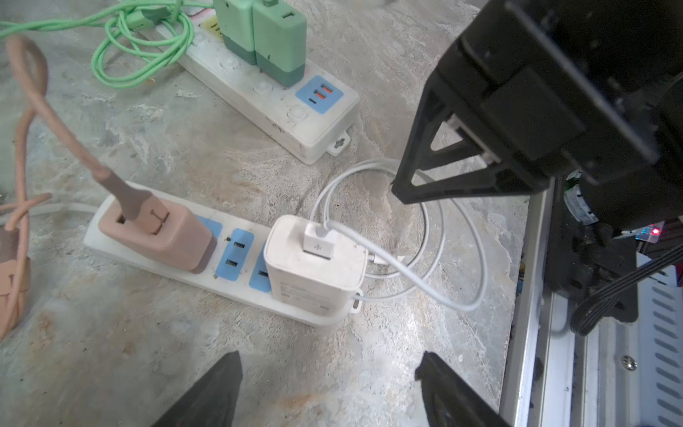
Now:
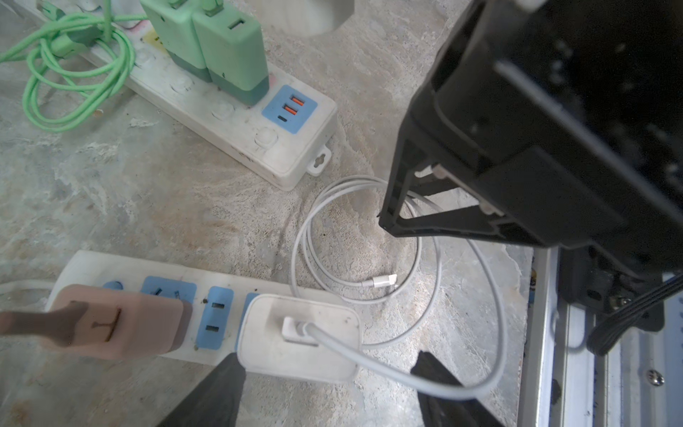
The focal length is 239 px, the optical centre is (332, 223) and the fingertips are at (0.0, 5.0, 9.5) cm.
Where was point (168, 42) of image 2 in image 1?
[225, 26]
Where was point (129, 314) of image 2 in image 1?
[175, 219]
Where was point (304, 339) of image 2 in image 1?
[319, 252]
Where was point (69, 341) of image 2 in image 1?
[135, 215]
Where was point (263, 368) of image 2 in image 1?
[283, 267]
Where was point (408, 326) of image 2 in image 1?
[407, 288]
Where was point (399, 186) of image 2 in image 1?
[416, 146]
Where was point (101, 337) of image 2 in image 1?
[152, 228]
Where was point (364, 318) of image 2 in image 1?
[368, 282]
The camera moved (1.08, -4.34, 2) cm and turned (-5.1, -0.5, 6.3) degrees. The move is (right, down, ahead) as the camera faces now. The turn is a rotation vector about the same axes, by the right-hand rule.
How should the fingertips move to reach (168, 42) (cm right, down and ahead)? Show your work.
Match in image 1: (225, 26)
Lens distortion: small, but non-square pixels can throw off triangulation
Estimated depth ~ 17.7 cm
Right of the camera ~ -12.1 cm
Down from the camera ~ -12.6 cm
Offset = (right, down, depth) - fingertips = (-12.1, -12.6, 17.7) - (0.0, 5.0, 9.5) = (-12.1, -17.6, 8.2) cm
If I closed now, would that point be between the fingertips? no
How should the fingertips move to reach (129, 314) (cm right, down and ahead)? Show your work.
Match in image 1: (175, 219)
Lens distortion: small
Corrected for the turn = (175, 219) rotated by (5.1, 0.5, -6.3) degrees = (177, 215)
Disparity in y = 215 - 314 = -99 px
Pixels from centre = 215 - 223 = -8 px
Depth = (focal length * move down - pixels from centre * move ahead) / disparity = (239 * (-4.34) - (-8) * 2) / (-99) = (-1037.26 - (-16)) / (-99) = -1021.26 / (-99) = 10.3 cm
Right of the camera ~ -8.7 cm
Down from the camera ~ 3.7 cm
Offset = (right, down, depth) - fingertips = (-8.7, 3.7, 10.3) - (0.0, 5.0, 9.5) = (-8.7, -1.3, 0.8) cm
If I closed now, would that point be between the fingertips? no
